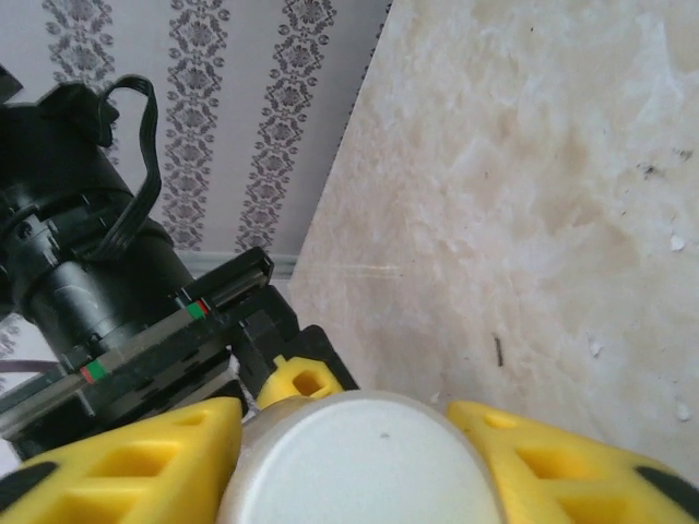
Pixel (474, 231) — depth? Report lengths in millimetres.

353 millimetres.

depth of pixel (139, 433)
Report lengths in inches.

3 inches.

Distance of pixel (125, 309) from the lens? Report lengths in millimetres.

145 millimetres.

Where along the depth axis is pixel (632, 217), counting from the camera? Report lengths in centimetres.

23 centimetres.

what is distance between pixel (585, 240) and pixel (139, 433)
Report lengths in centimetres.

26 centimetres.

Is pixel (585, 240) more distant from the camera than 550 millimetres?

No.

